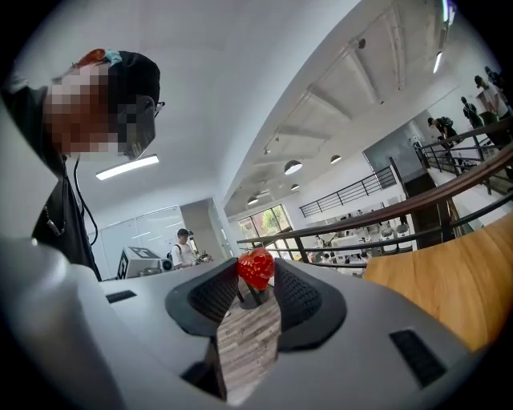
Looking at the red strawberry, how wide is it? No need to be exact. Answer in a sentence.

In reality, the red strawberry is 31 millimeters wide.

Find the distance between the red strawberry and the camera. No need to be exact. Answer in a sentence.

The camera sees the red strawberry at a depth of 95 millimeters.

